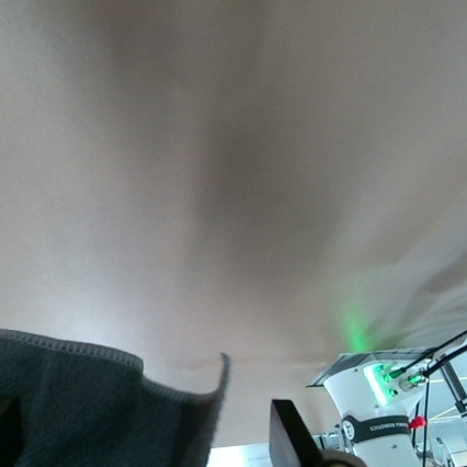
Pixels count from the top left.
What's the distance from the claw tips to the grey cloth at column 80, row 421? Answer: 26mm
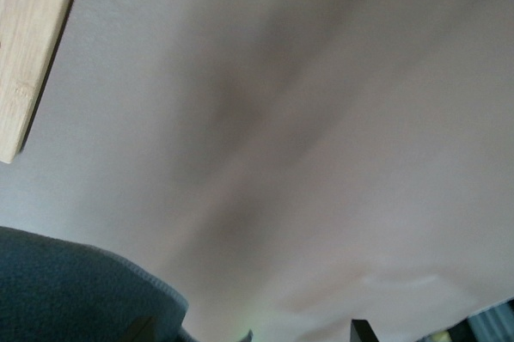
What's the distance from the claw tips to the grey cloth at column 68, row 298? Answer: 89mm
